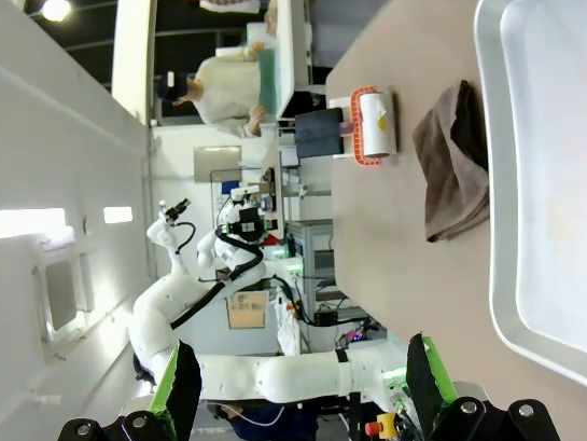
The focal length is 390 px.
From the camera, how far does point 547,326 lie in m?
0.304

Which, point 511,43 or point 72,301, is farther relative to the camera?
point 72,301

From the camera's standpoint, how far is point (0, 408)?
1.640 m

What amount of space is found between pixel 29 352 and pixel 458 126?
278.8cm

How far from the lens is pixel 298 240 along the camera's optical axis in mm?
2477

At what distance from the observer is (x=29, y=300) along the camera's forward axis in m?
2.247

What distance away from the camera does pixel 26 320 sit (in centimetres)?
216.1

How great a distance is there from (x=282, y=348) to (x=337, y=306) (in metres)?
0.510

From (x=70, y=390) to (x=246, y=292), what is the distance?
1682 mm

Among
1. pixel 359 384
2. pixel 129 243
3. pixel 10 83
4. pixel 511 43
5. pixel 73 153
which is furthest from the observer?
pixel 129 243

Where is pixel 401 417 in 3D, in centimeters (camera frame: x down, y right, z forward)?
(49.2, 27.2, 87.9)

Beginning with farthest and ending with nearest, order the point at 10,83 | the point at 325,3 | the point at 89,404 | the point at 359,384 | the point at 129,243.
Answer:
the point at 129,243 > the point at 325,3 > the point at 89,404 > the point at 10,83 > the point at 359,384

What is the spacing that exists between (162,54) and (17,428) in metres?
4.900

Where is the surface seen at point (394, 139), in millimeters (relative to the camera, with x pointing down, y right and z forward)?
(-137, 171, 642)

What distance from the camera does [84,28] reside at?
4636mm

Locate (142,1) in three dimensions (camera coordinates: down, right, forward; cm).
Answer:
(-314.3, -213.5, 474.7)

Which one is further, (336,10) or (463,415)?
(336,10)

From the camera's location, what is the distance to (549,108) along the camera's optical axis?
29.0 centimetres

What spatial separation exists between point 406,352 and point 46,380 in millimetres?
2590

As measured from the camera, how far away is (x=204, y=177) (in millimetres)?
5308

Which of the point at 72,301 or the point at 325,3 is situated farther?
the point at 325,3

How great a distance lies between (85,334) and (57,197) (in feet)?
4.010

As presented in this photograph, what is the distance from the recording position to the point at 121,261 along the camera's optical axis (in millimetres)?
4206
